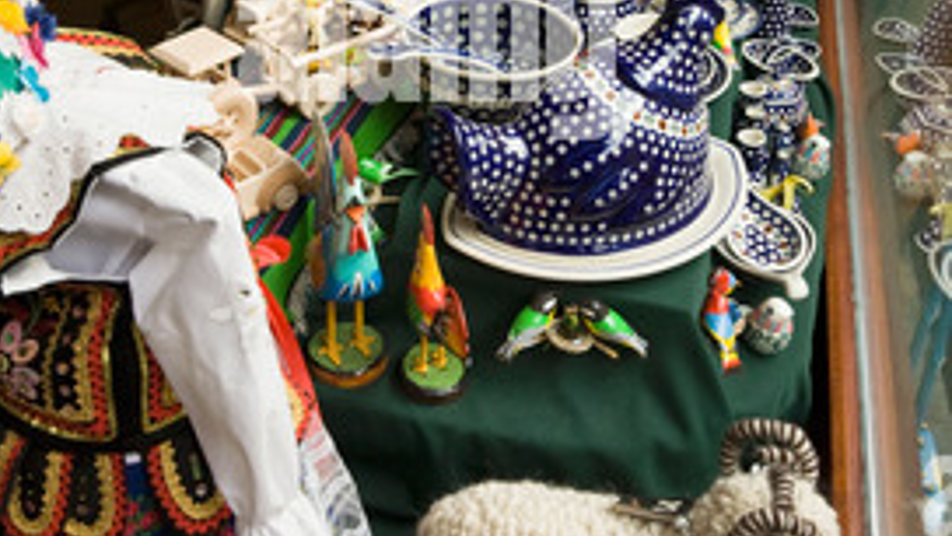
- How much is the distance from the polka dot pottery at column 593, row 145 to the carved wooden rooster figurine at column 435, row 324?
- ~18.5 cm
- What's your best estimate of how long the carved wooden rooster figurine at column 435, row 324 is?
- ~14.6 cm
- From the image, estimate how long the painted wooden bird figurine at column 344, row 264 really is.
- ~20.3 cm
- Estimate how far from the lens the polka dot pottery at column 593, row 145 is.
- ~100.4 cm
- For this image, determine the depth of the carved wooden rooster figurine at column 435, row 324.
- ~104.3 cm
